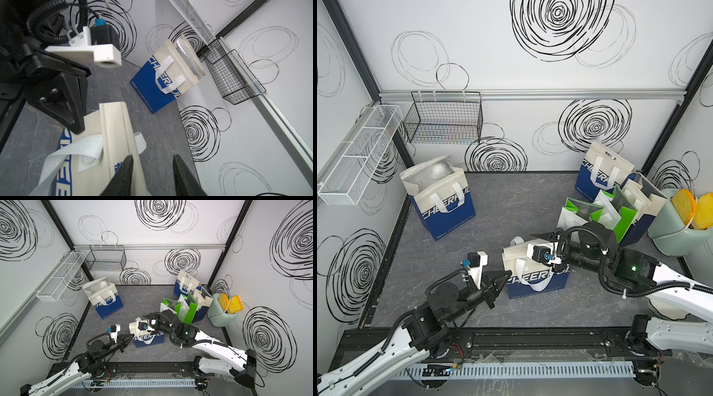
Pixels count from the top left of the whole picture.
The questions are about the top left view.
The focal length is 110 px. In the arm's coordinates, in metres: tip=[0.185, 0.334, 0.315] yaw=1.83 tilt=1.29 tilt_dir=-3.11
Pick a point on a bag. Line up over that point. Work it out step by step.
Bag: at (115, 136)
Going straight down, the gripper lands at: (77, 188)
Offset right in the image ~ -0.023 m, ignoring height (the point only appears right of the landing spot because of the viewpoint)
Offset up in the image ~ 0.031 m
Image right, in the arm's axes = (cos(yaw), sin(yaw)) = (cos(1.83), sin(1.83)) = (-0.256, 0.967)
Image up, in the arm's axes = (-sin(yaw), cos(yaw)) = (-0.967, -0.256)
Move = offset right * image right + offset up * image up = -0.023 * (-0.256, 0.967) + 0.031 * (-0.967, -0.256) = (-0.024, -0.030) m
Target = tip + move = (0.185, 0.334) + (-0.024, -0.030) = (0.161, 0.304) m
Distance to move = sqrt((-0.024)**2 + (-0.030)**2) = 0.038 m
Already lined up (within 0.02 m)? 0.038 >= 0.02, so no
